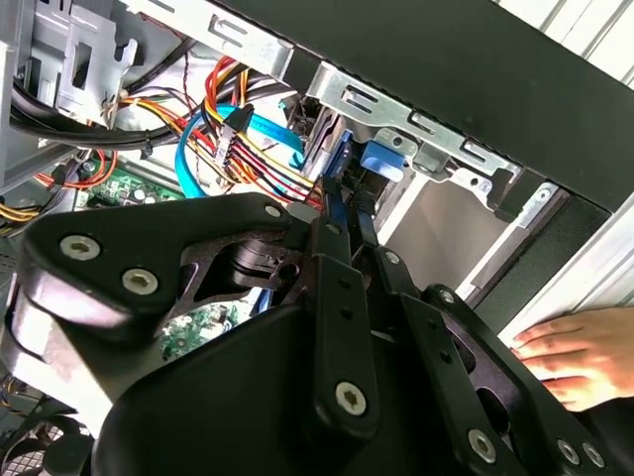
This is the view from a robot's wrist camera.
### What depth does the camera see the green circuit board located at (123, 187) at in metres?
about 0.309 m

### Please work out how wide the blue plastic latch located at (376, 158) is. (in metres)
about 0.010 m

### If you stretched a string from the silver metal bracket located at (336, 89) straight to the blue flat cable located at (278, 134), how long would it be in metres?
about 0.072 m

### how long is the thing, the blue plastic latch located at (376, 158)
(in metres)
about 0.016 m

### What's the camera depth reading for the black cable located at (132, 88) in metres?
about 0.281 m

